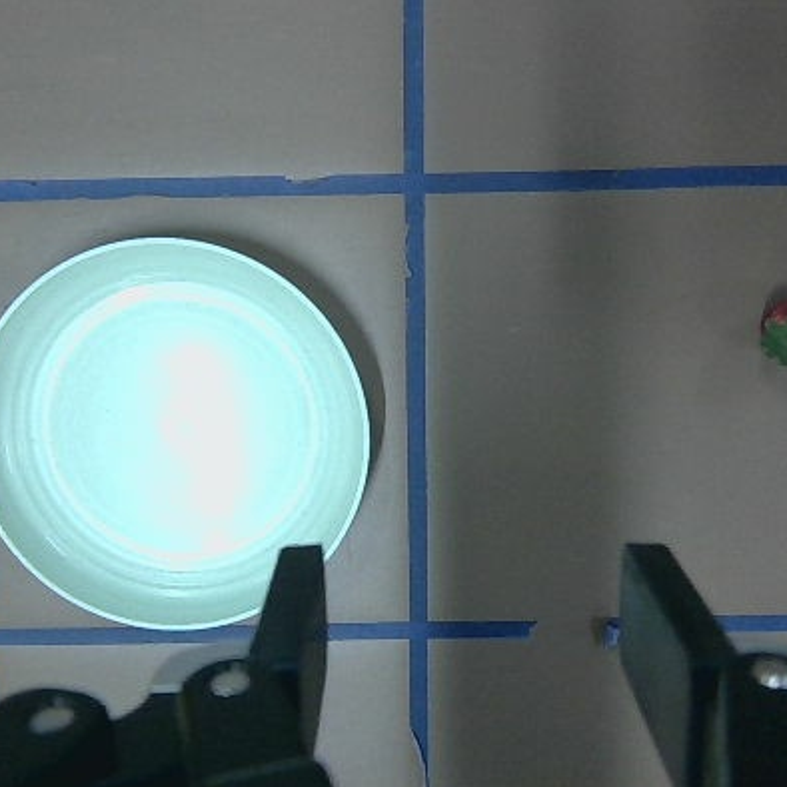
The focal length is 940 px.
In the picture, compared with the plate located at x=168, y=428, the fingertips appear lower.
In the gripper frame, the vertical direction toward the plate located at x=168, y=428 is down.
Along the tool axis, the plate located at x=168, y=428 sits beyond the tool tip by 30.8 cm.
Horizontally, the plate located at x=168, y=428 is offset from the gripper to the left.
